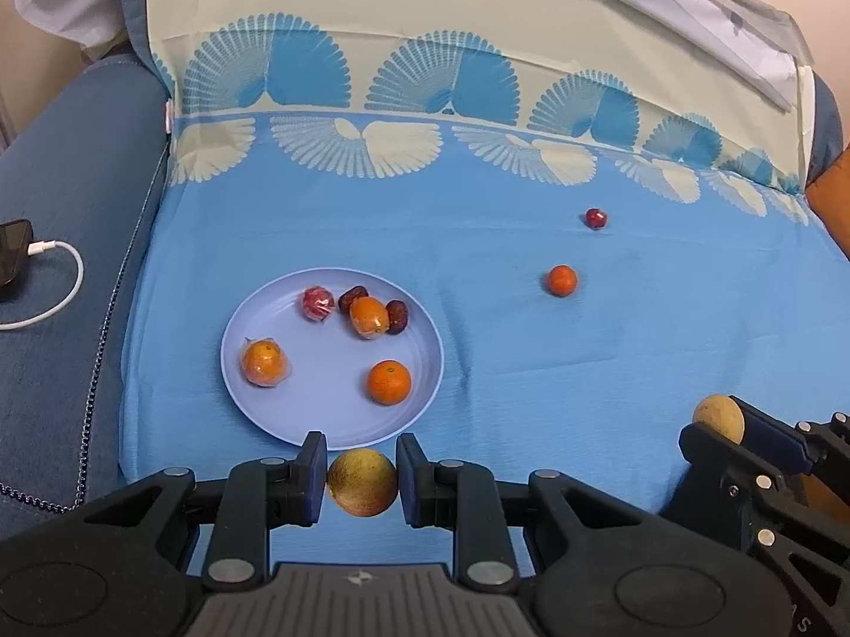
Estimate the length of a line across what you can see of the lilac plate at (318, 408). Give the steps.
Physical size ≈ 20.4 cm
Edge pixels: (220, 343), (443, 373)
Size in the image = √((443 − 220)² + (373 − 343)²) = 225 px
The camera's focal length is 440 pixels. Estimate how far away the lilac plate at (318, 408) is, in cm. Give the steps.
Distance = focal length × physical size / size in the image = 440 × 20.4 / 225 = 39.9 cm
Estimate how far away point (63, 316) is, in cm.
29.1
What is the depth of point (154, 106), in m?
0.523
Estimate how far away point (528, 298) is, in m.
0.486
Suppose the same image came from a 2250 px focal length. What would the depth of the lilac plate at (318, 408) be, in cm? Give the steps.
Distance = focal length × physical size / size in the image = 2250 × 20.4 / 225 = 204.0 cm
